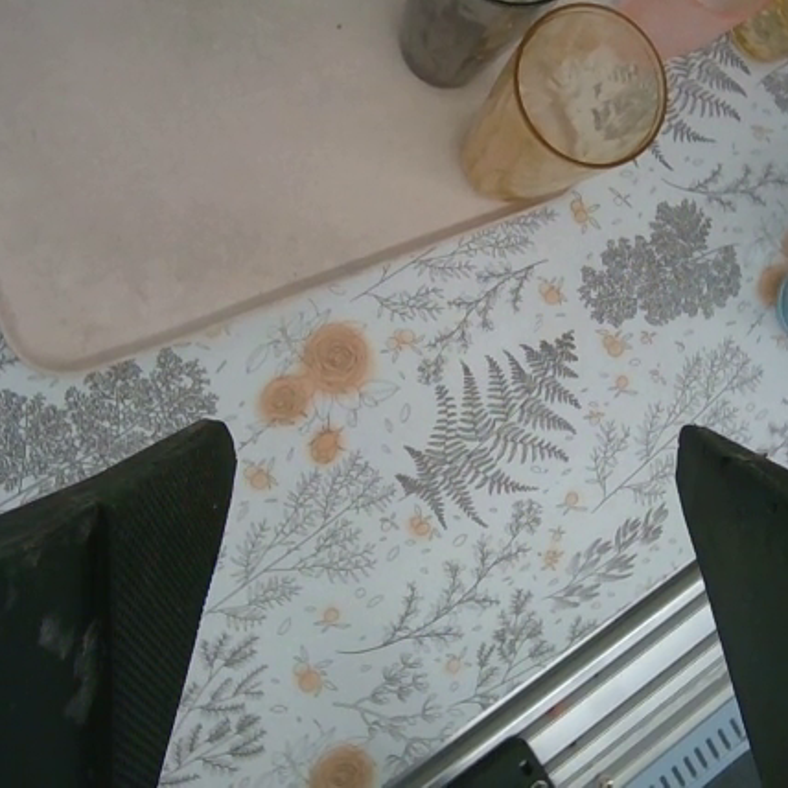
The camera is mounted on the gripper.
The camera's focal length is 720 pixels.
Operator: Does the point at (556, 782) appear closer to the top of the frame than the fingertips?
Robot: No.
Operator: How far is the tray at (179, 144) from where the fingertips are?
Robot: 14.3 inches.
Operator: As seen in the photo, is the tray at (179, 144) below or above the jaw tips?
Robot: Above.
